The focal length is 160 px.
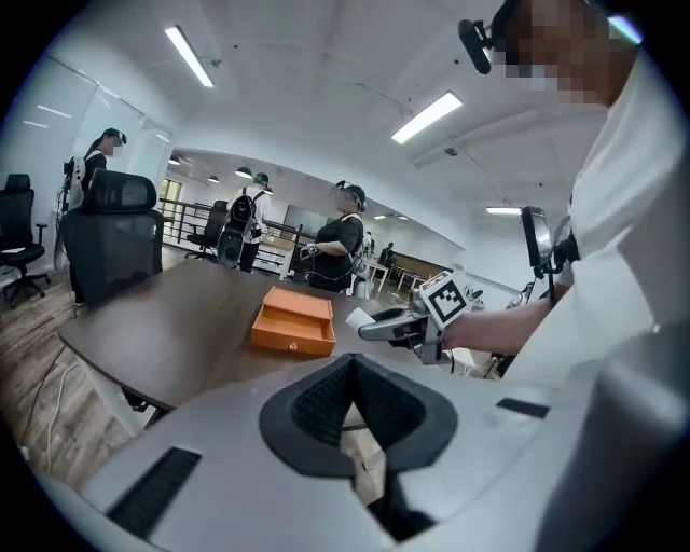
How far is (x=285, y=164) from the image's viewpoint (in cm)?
273.8

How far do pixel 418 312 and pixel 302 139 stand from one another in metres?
3.83

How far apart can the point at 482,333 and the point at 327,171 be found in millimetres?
3581

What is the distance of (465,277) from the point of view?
13.892 feet

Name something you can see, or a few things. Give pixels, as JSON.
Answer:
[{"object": "black office chair", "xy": [108, 242]}]

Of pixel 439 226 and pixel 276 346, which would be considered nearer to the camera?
pixel 276 346

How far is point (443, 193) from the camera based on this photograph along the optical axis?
3.81 m

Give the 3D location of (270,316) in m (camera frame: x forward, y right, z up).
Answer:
(0.530, -0.268, -0.145)

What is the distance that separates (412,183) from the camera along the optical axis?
3.54 metres

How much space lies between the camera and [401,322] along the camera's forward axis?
264mm

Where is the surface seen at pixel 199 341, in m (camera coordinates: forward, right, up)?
(0.322, -0.383, -0.173)

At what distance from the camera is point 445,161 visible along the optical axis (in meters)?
2.72

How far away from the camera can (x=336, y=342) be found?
564 mm

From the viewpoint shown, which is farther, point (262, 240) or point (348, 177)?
point (348, 177)

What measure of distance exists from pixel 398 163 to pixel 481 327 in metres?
4.23

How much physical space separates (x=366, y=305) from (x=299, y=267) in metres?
2.73

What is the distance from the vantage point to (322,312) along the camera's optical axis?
1.966 ft

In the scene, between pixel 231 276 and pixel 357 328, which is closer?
pixel 357 328
